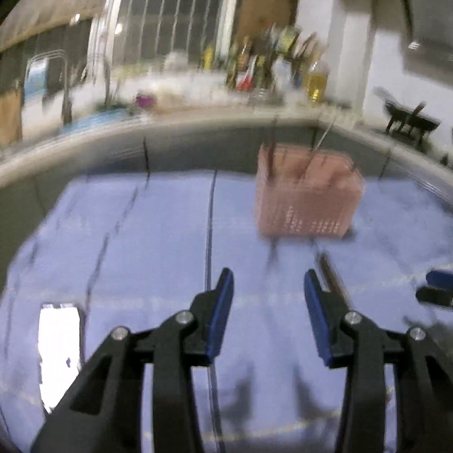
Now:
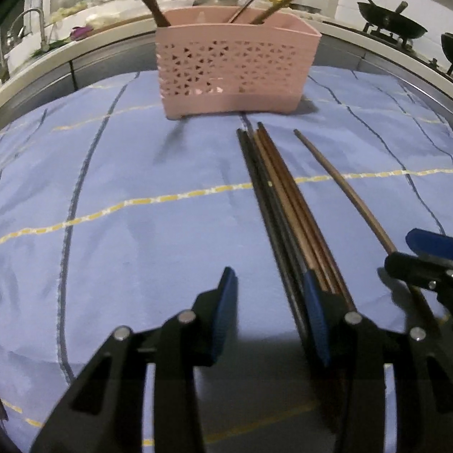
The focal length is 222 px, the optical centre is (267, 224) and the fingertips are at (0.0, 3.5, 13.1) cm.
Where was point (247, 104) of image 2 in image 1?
[314, 233]
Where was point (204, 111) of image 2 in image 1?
[286, 233]
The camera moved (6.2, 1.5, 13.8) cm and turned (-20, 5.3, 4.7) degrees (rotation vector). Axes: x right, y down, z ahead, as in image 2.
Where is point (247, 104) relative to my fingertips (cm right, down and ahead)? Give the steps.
Same point in image 1: (314, 233)
Lens distortion: too large to triangulate
Depth by eye ≈ 21.5 cm
Right of the camera ≈ -2.2 cm
Down from the camera ≈ -13.0 cm
From the fingertips = (right, down, depth) - fingertips = (-2.2, -13.0, 21.5) - (0.0, 3.5, 13.1) = (-2.2, -16.5, 8.4) cm
Between the fingers? no
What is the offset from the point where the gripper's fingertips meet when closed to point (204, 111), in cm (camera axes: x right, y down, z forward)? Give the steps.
Same point in image 1: (286, 233)
Lens distortion: too large to triangulate
Depth by eye ≈ 20.6 cm
Right of the camera ≈ -6.7 cm
Down from the camera ≈ -12.0 cm
From the fingertips = (right, down, depth) - fingertips = (-6.7, -12.0, 20.6) - (0.0, 3.5, 13.1) = (-6.7, -15.5, 7.5) cm
Between the fingers? no
